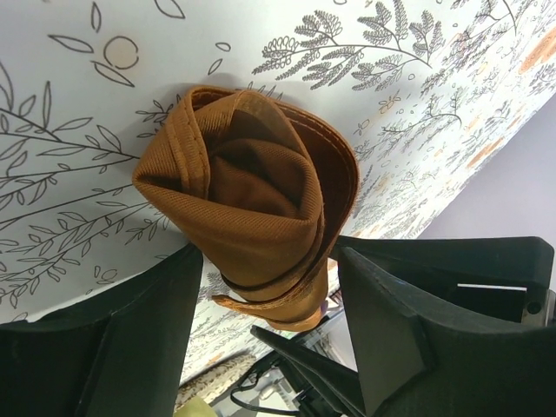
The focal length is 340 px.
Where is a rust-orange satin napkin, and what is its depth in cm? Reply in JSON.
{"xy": [255, 178], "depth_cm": 10.5}
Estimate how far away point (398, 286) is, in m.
0.097
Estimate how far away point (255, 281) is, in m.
0.127
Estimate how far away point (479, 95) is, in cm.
25.1
